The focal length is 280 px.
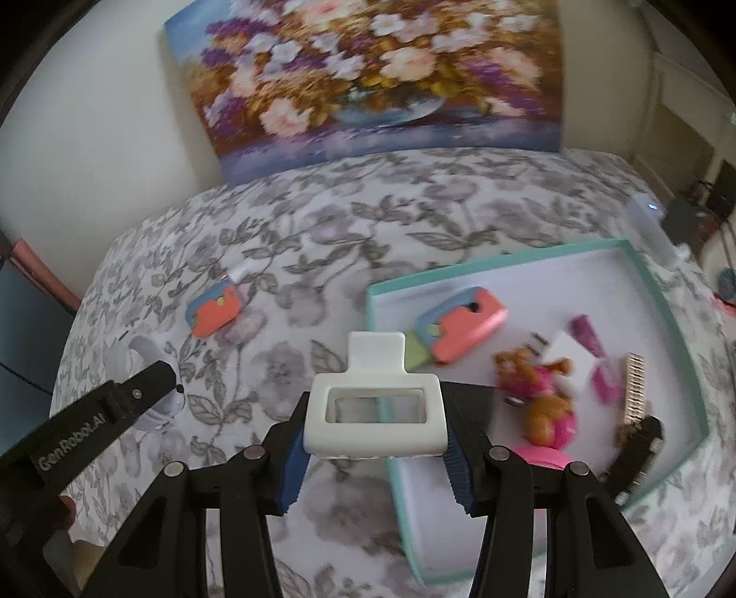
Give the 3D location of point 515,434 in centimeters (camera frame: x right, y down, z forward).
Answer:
(10.4, 8.1, 17.8)

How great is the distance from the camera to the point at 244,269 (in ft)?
1.011

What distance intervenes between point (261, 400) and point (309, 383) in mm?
50

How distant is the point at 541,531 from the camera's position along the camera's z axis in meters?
0.137

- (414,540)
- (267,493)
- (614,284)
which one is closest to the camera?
(267,493)

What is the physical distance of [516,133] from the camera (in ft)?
1.054

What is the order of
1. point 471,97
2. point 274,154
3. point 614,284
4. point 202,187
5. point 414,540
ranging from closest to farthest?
point 414,540 < point 614,284 < point 471,97 < point 274,154 < point 202,187

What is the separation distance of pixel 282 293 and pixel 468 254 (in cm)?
19.3

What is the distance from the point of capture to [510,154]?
33.6cm

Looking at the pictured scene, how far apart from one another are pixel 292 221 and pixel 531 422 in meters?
0.338

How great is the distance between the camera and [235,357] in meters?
0.258

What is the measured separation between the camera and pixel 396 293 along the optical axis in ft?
0.774

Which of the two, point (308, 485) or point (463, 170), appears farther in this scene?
point (463, 170)

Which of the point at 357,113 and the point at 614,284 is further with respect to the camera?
the point at 357,113

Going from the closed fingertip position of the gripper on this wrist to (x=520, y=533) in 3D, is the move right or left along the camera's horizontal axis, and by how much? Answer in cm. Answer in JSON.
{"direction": "right", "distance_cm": 3.1}

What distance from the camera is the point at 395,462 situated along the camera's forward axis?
16.8 centimetres

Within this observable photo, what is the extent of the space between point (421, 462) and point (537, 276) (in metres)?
0.194

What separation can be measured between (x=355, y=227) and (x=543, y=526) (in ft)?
1.115

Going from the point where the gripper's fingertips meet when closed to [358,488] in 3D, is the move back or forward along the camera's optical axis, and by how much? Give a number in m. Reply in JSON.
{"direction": "forward", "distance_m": 0.055}

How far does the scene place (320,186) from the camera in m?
0.364

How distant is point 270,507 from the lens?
60mm

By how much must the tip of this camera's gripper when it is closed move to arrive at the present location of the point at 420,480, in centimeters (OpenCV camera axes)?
(3.2, 7.5, 4.8)

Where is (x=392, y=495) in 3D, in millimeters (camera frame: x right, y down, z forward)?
(14, 124, 177)

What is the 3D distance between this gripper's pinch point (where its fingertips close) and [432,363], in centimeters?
9.8

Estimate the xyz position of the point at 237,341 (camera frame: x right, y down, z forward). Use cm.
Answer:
(-13.9, 1.7, 26.7)

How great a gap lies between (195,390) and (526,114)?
57.1cm

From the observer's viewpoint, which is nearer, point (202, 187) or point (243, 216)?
point (243, 216)
